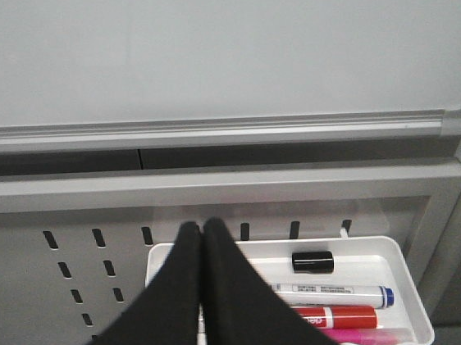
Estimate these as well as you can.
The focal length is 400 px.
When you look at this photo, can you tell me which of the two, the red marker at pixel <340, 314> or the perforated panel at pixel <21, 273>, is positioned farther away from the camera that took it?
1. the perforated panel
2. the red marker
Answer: 1. the perforated panel
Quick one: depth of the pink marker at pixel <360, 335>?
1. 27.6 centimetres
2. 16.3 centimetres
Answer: 1. 27.6 centimetres
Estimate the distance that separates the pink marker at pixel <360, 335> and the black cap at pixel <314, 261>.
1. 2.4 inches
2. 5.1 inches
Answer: 1. 2.4 inches
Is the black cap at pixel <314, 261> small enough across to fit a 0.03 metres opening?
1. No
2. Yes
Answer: 2. Yes
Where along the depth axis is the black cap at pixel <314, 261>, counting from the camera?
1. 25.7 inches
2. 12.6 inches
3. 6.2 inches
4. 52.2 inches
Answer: 2. 12.6 inches
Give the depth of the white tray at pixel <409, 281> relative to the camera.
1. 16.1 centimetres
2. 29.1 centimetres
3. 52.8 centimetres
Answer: 2. 29.1 centimetres
